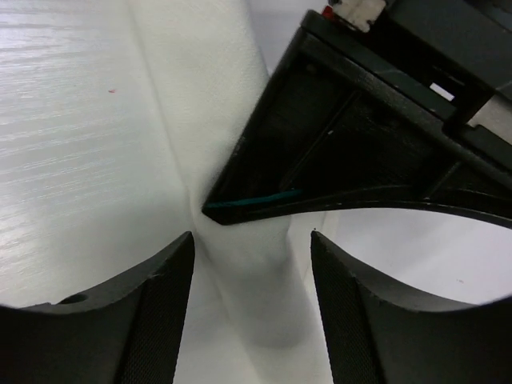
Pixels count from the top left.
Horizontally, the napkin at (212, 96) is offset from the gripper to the left.
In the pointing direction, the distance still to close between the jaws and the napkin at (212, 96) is 4 cm.
